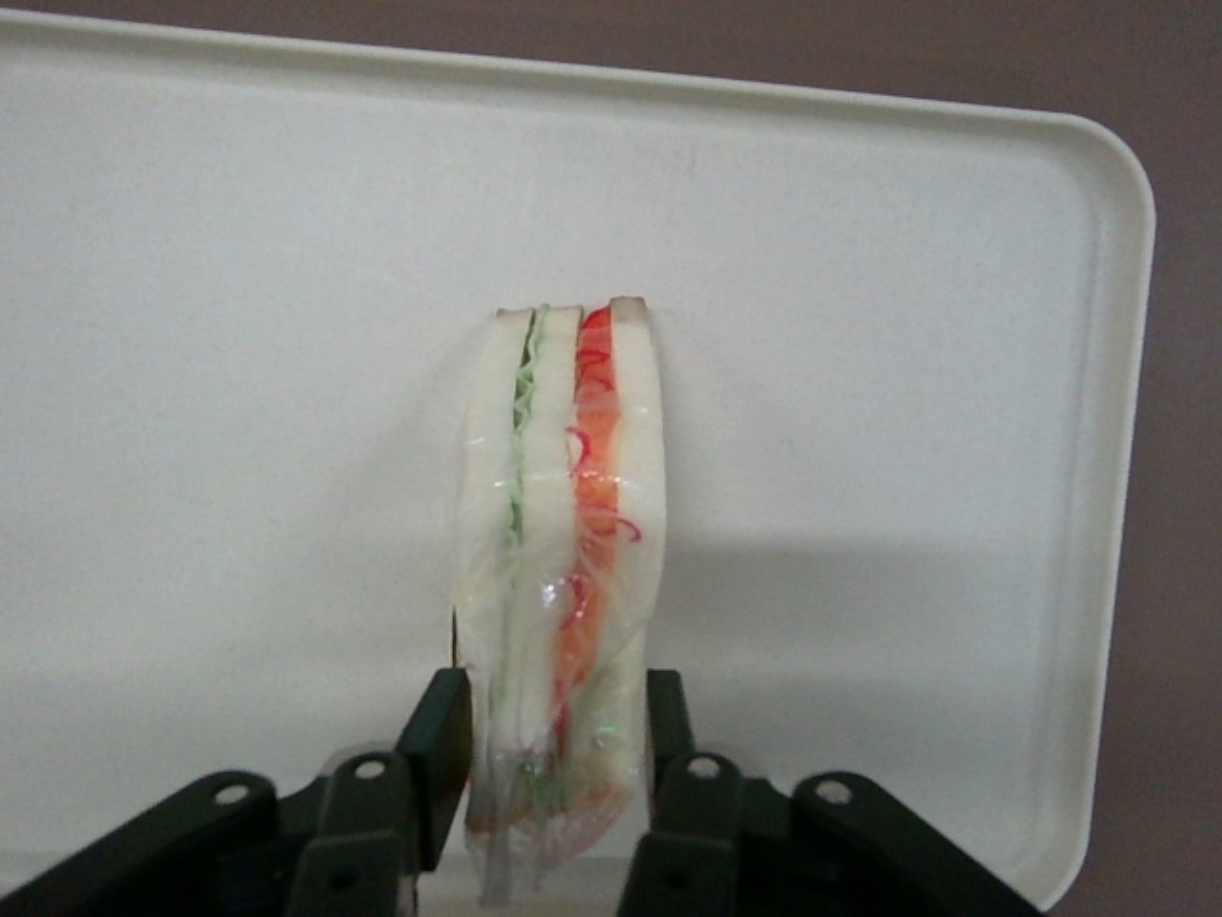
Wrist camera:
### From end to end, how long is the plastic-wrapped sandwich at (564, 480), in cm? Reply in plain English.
Estimated 13.4 centimetres.

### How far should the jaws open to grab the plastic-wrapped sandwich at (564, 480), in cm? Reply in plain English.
The plastic-wrapped sandwich at (564, 480): about 4.2 centimetres.

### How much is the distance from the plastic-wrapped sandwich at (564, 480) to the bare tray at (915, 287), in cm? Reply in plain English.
Straight line: 14.6 centimetres.

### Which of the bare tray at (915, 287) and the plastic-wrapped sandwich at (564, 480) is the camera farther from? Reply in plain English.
That's the bare tray.

